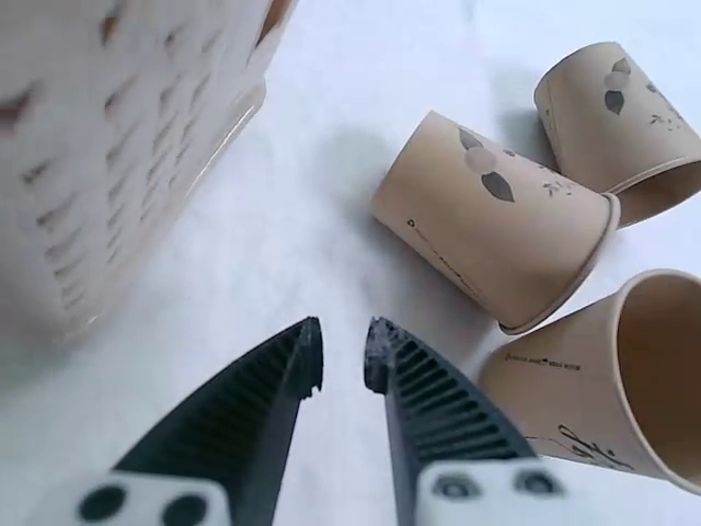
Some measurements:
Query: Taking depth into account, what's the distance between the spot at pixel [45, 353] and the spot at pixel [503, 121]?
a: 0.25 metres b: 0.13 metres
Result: a
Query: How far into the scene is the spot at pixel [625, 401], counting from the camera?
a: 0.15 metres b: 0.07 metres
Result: a
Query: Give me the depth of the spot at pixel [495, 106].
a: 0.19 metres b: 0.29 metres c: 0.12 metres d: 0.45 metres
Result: b
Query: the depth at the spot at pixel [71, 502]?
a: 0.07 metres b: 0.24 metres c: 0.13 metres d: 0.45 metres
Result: a
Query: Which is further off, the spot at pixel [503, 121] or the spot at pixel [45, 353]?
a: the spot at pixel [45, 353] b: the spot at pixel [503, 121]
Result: b
